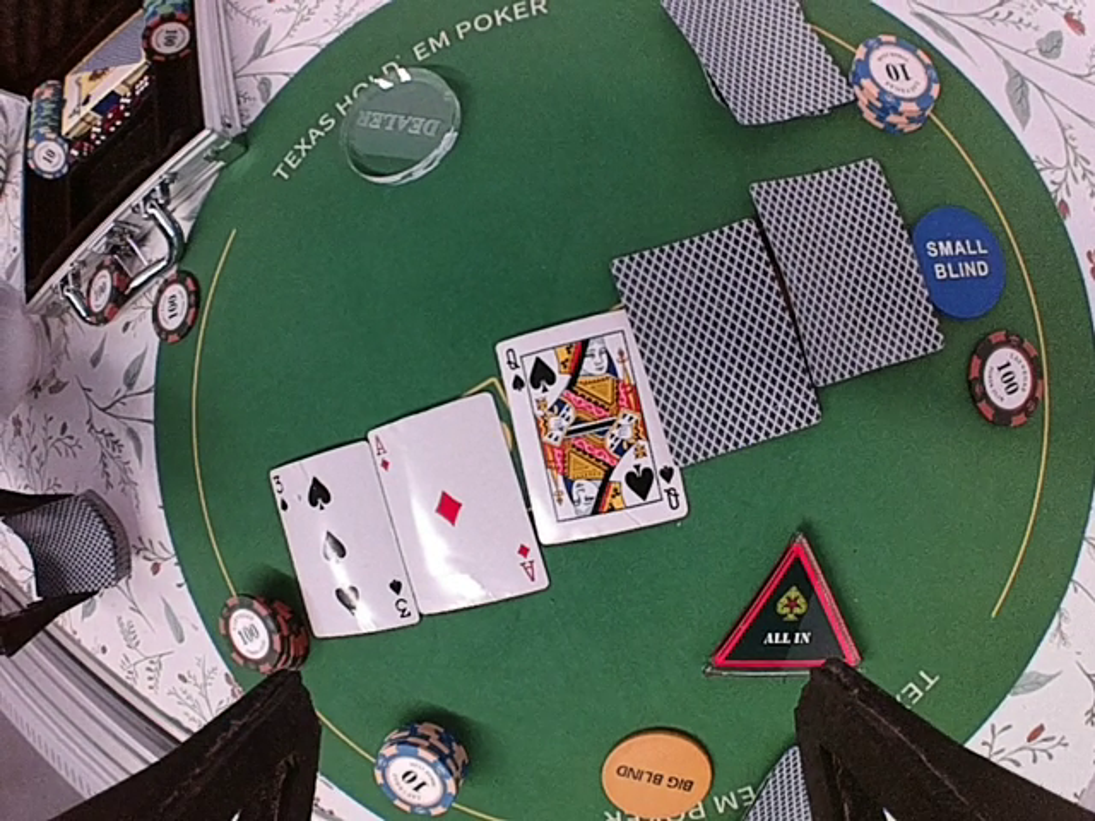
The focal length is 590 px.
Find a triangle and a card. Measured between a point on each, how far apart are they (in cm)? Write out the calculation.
Triangle: pixel (793, 628), depth: about 20.8 cm
Card: pixel (603, 478), depth: about 22.6 cm
Difference across the image: about 9.7 cm
Depth difference = 22.6 - 20.8 = 1.8 cm
Distance = sqrt(difference across the image^2 + depth difference^2) = sqrt(9.7^2 + 1.8^2) = 9.9 cm
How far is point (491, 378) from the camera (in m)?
0.239
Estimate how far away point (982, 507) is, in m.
0.196
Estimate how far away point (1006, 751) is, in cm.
18.7
